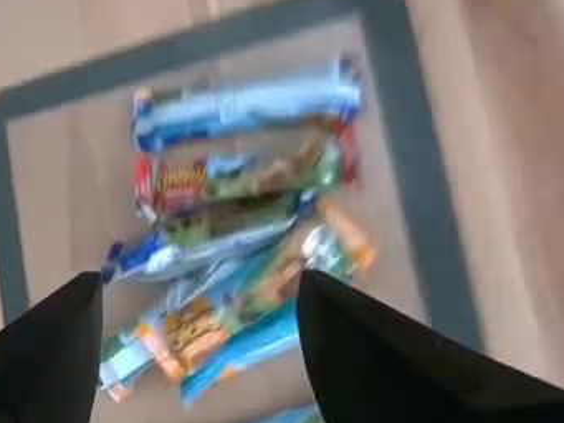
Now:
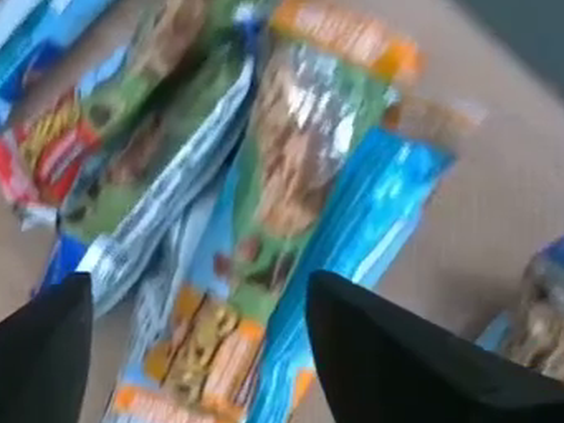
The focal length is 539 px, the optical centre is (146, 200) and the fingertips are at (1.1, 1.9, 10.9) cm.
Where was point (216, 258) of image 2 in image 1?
[226, 294]
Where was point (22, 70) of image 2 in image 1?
[183, 134]
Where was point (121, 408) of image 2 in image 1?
[137, 333]
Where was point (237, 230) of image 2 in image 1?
[243, 288]
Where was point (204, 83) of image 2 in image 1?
[271, 211]
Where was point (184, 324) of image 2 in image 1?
[193, 314]
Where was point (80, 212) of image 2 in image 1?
[173, 228]
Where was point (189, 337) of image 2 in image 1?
[192, 321]
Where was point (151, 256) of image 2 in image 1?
[193, 269]
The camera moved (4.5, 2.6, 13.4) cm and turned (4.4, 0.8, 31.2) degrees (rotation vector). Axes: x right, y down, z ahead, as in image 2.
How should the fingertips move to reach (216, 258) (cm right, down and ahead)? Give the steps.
In image 1: (226, 294)
Lens distortion: small
Without the rotation = (226, 294) rotated by (-4.4, -0.8, -31.2) degrees = (268, 281)
Parallax in x = 268 - 216 = 52 px
Pixels from centre = 268 - 146 = 122 px
Depth = (focal length × move right - pixels from centre × move ahead) / parallax = (539 × 4.5 - 122 × 13.4) / 52 = (2425.5 - 1634.8) / 52 = 790.7 / 52 = 15.2 cm
Right of the camera = (x - centre x) × depth / focal length = (216 - 146) × 15.2 / 539 = 2.0 cm
Down from the camera = (y - centre y) × depth / focal length = (258 - 200) × 15.2 / 539 = 1.6 cm
Offset = (right, down, depth) - fingertips = (2.0, 1.6, 15.2) - (1.1, 1.9, 10.9) = (0.9, -0.3, 4.3) cm
If I closed now, would that point be between the fingertips? no
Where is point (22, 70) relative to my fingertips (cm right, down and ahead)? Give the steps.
In image 1: (183, 134)
Lens distortion: small
Without the rotation = (183, 134) rotated by (-4.4, -0.8, -31.2) degrees = (147, 166)
Parallax in x = 147 - 22 = 125 px
Pixels from centre = 147 - 146 = 1 px
Depth = (focal length × move right - pixels from centre × move ahead) / parallax = (539 × 4.5 - 1 × 13.4) / 125 = (2425.5 - 13.4) / 125 = 2412.1 / 125 = 19.3 cm
Right of the camera = (x - centre x) × depth / focal length = (22 - 146) × 19.3 / 539 = -4.4 cm
Down from the camera = (y - centre y) × depth / focal length = (70 - 200) × 19.3 / 539 = -4.7 cm
Offset = (right, down, depth) - fingertips = (-4.4, -4.7, 19.3) - (1.1, 1.9, 10.9) = (-5.5, -6.6, 8.4) cm
If I closed now, would that point be between the fingertips? no
